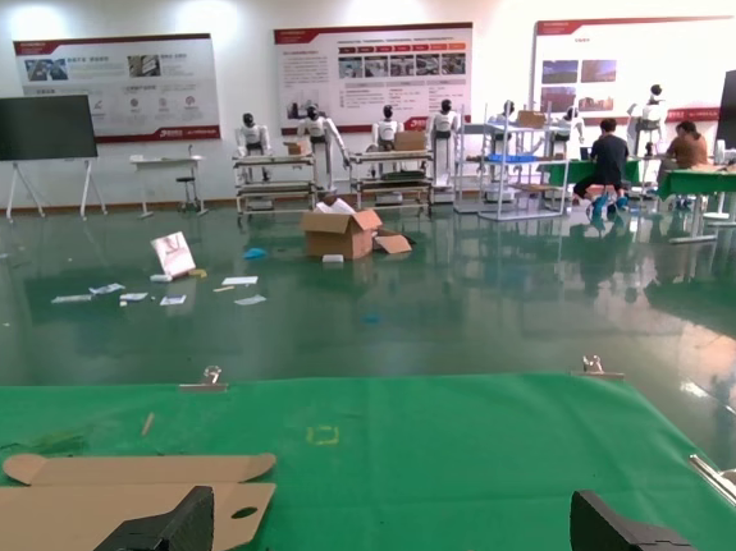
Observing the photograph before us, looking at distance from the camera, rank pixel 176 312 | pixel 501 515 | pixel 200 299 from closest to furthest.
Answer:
pixel 501 515, pixel 176 312, pixel 200 299

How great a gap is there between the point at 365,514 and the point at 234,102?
7.474m

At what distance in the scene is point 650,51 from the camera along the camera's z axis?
709.0 cm

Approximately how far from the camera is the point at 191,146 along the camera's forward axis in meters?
7.319

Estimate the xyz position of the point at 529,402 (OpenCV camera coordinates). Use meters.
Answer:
(0.224, 0.177, 0.695)

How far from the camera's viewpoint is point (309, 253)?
478.2 cm

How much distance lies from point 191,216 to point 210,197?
0.633m

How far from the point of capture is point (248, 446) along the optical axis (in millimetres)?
610

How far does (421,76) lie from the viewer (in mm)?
7335

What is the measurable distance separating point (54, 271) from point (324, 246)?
2.458m

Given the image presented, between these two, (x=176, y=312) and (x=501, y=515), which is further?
(x=176, y=312)

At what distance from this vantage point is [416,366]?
265.5 centimetres

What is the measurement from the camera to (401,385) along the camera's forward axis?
75.2cm

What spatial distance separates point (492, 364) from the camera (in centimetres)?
266.6

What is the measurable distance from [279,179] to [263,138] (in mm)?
615

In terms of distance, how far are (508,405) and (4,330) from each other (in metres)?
3.538

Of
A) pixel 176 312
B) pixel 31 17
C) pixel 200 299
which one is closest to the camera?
pixel 176 312

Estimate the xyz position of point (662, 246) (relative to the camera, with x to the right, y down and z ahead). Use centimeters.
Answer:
(300.3, -30.0, 511.8)

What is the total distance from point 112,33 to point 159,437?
25.185 ft

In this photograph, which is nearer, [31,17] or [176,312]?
[176,312]

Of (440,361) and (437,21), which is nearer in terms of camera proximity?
(440,361)

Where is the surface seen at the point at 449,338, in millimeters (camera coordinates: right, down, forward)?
(490, 377, 3011)

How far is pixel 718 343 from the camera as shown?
2.860m
